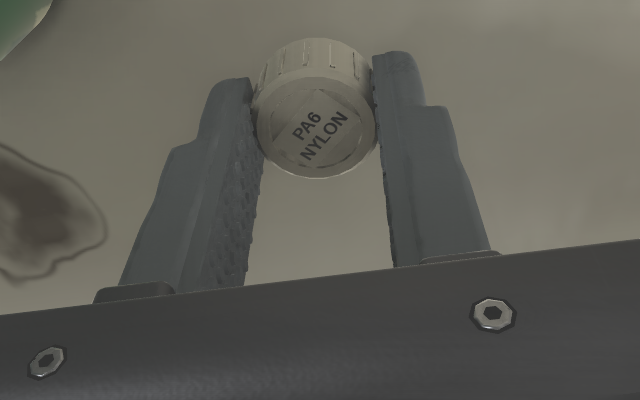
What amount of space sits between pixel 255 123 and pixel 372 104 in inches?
1.12

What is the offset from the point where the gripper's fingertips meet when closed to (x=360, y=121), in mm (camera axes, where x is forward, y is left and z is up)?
(-12, -11, -8)

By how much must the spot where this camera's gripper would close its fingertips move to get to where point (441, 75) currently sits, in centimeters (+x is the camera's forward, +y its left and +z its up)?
(7.3, -4.8, 2.2)

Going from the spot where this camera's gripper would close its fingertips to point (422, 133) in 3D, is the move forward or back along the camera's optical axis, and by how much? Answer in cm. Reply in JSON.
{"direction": "back", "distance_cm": 4.1}

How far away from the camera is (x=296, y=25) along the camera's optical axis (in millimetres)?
211

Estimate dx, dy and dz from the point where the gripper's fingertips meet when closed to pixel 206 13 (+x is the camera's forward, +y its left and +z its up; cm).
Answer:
(5.9, 4.1, 4.2)

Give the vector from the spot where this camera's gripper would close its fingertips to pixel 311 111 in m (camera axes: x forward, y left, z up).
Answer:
(-0.015, 0.001, -0.005)

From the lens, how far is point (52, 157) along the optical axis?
25.1 centimetres

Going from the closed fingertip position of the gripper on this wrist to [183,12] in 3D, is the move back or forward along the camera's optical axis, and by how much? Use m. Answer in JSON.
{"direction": "forward", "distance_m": 0.059}

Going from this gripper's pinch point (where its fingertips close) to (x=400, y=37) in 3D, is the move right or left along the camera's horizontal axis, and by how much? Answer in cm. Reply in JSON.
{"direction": "right", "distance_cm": 3.1}

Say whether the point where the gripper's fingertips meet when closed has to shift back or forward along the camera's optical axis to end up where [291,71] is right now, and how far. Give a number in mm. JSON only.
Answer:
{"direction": "back", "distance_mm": 19}

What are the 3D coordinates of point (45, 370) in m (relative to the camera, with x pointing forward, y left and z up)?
(0.065, 0.031, -0.019)

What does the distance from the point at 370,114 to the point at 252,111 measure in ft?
0.093

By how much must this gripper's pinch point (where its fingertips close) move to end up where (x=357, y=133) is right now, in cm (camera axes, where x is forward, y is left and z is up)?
(-1.0, -1.0, -1.0)

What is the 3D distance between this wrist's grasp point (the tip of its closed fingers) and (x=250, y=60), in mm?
80

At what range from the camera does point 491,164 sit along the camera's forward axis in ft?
0.818

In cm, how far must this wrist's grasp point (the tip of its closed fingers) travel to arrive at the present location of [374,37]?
7.5

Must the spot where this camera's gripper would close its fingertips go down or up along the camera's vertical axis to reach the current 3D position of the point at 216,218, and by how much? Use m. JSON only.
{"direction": "down", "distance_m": 0.030}

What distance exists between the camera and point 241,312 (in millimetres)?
66

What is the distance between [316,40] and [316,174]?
0.110ft
